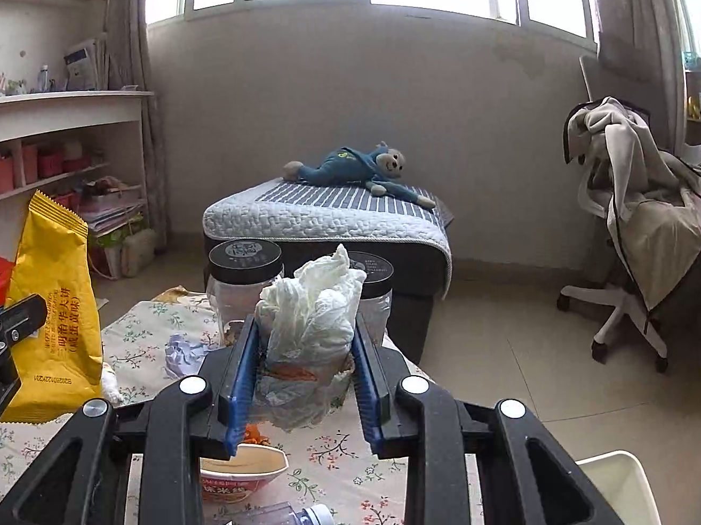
Prompt: The crumpled tissue wad width? Round it.
Response: 3 centimetres.

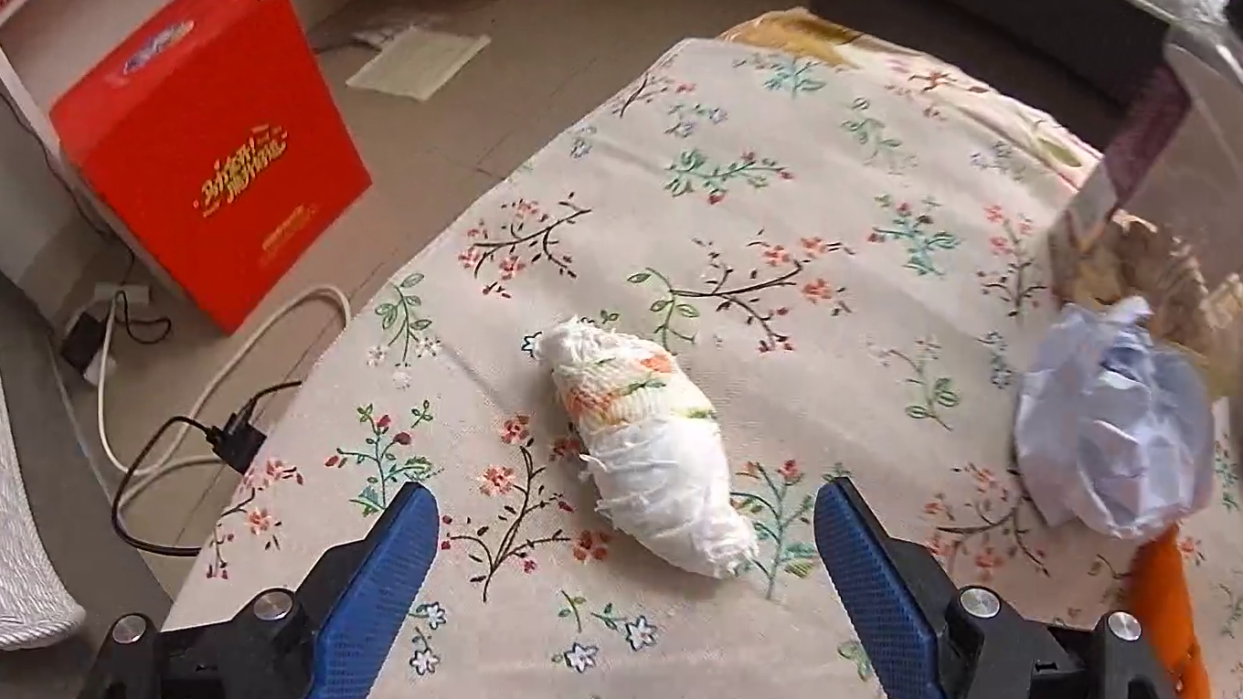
Prompt: The white tissue wad width? Round it.
Response: 4 centimetres.

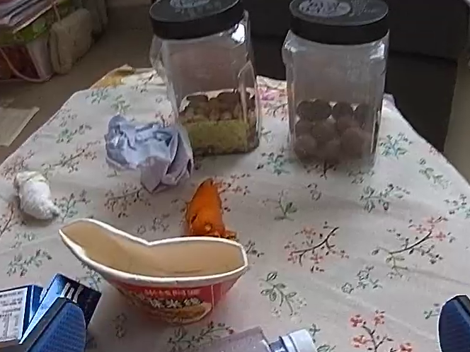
Prompt: The lilac paper ball width? Round it.
Response: 8 centimetres.

